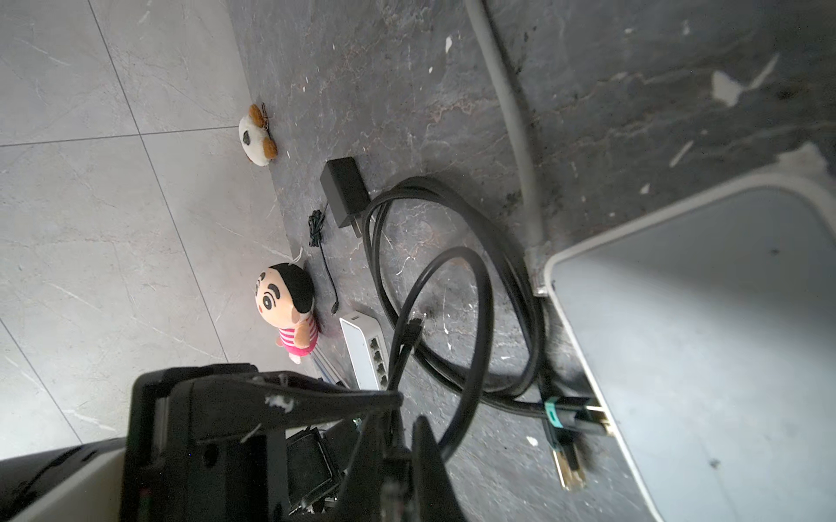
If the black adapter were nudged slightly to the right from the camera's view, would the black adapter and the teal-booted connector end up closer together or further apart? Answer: closer together
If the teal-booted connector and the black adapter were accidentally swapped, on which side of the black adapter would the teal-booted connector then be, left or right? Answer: left
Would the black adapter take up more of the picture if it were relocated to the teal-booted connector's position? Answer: yes
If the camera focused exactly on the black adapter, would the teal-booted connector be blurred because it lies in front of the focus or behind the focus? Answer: in front of the focus
